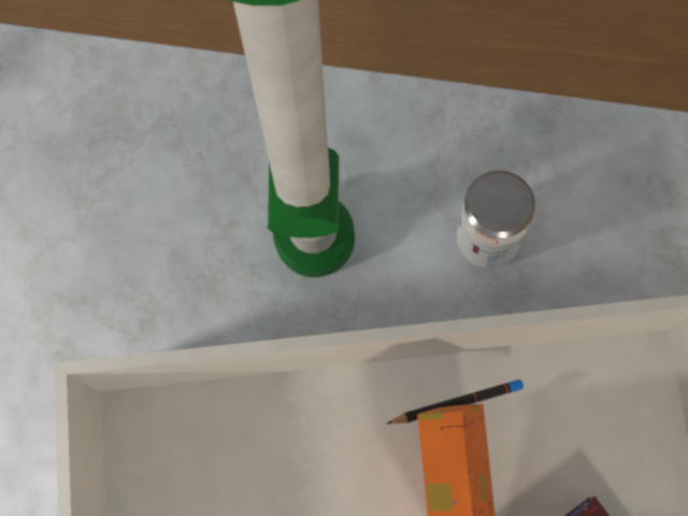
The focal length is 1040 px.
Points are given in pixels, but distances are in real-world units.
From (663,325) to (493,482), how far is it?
226 mm

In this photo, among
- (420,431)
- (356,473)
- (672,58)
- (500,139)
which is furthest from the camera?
(672,58)

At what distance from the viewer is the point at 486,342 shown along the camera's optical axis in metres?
1.004

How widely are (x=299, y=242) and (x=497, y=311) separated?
8.52 inches

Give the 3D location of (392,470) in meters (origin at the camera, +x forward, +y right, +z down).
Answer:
(1.022, 0.048, 0.209)

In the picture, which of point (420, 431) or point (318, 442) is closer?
point (420, 431)

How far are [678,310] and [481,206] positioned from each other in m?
0.202

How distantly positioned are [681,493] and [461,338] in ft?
0.881

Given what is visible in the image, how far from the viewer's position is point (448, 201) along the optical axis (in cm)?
109.4

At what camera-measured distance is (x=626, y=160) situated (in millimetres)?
1097

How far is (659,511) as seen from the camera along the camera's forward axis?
1.001 metres

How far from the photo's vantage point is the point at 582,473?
1.013 meters

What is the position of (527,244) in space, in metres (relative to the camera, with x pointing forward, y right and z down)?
(1.078, 0.191, -0.014)

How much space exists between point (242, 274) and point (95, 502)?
26.9 cm

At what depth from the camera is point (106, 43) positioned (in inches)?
45.58

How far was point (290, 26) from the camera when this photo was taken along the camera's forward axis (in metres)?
0.584

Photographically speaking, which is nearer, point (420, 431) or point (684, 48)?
point (420, 431)

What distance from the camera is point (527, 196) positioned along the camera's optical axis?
964 millimetres

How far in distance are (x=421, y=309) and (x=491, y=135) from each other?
0.204 m

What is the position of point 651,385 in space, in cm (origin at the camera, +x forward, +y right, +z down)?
(103.2, 30.7, 12.7)

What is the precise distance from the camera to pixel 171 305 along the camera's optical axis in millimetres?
1077

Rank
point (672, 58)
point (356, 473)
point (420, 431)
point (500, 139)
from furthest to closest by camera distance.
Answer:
point (672, 58) → point (500, 139) → point (356, 473) → point (420, 431)

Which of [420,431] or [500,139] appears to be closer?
[420,431]
